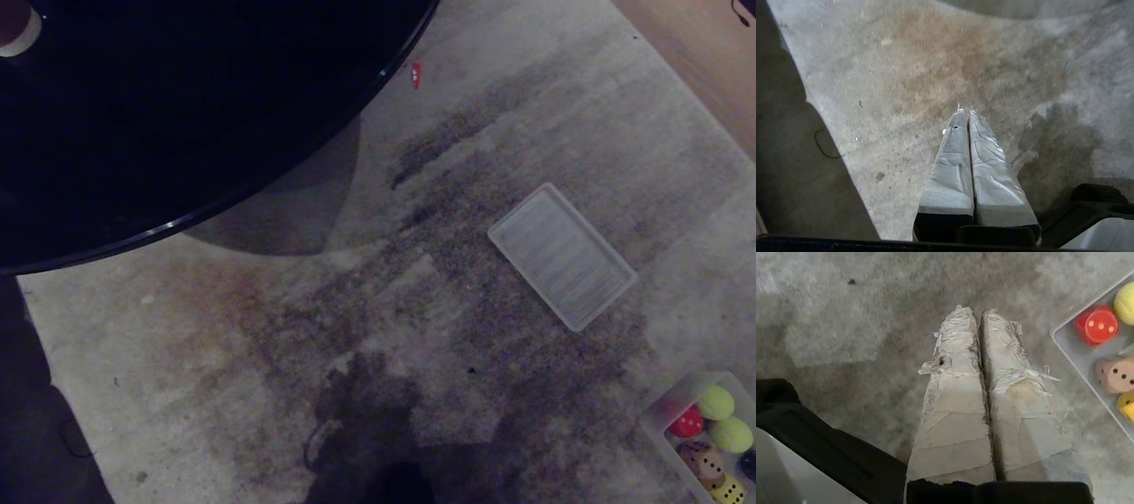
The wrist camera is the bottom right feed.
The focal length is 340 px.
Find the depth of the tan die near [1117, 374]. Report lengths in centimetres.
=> ~49 centimetres
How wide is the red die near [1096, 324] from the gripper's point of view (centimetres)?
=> ~6 centimetres
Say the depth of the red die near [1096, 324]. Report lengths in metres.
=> ~0.48 metres
